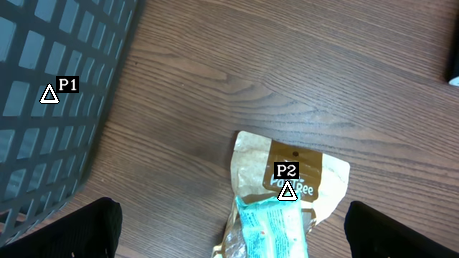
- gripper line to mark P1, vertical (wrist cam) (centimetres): up 1.8
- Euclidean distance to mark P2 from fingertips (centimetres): 19.5
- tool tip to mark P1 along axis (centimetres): 10.5
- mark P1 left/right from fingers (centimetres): left 14.2
